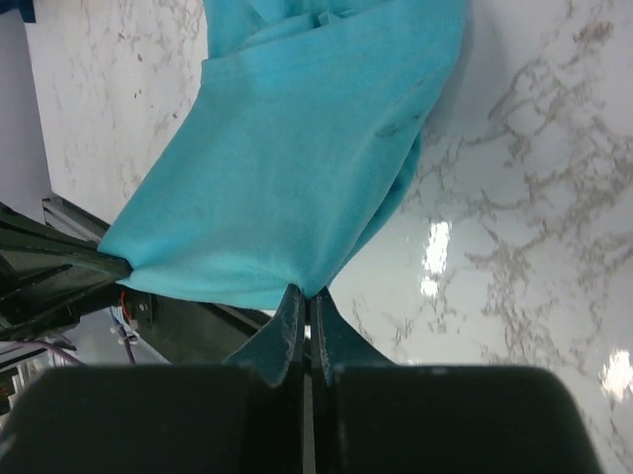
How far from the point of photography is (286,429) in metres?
0.053

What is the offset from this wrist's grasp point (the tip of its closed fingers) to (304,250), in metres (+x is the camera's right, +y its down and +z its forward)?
(-0.003, -0.015, 0.022)

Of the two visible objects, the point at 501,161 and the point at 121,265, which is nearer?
the point at 501,161

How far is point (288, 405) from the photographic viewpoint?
0.047 metres

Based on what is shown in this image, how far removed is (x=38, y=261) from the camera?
0.806ft

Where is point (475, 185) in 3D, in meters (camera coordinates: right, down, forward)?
(0.088, -0.029, 0.212)

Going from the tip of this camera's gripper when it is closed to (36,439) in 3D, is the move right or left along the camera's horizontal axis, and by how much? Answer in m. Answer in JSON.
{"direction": "left", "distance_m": 0.020}

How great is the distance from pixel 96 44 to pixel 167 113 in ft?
0.544

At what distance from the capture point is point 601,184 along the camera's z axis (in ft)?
0.576

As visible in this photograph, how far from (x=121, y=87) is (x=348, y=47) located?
0.328 meters

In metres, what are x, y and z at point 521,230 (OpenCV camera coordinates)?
(0.109, -0.004, 0.202)

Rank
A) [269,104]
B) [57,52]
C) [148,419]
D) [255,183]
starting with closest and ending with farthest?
[148,419], [255,183], [269,104], [57,52]

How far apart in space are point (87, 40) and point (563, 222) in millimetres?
542

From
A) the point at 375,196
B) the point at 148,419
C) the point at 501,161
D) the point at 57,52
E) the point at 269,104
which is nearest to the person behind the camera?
the point at 148,419

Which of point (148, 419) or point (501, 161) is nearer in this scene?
point (148, 419)

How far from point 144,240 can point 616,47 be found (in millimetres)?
271

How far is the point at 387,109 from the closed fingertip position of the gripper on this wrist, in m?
0.116

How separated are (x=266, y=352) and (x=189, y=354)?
42.1 centimetres

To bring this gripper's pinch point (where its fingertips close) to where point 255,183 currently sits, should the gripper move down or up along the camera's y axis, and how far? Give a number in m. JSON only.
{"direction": "up", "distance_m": 0.055}

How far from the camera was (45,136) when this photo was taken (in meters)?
0.636

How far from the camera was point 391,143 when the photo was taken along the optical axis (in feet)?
0.617

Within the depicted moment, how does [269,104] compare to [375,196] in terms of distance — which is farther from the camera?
[269,104]

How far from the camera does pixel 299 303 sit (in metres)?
0.118

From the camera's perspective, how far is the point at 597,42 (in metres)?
0.166

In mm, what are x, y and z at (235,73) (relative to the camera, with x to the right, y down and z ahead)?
(-57, -120, 280)

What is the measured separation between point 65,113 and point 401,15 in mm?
547

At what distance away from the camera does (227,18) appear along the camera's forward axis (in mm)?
290
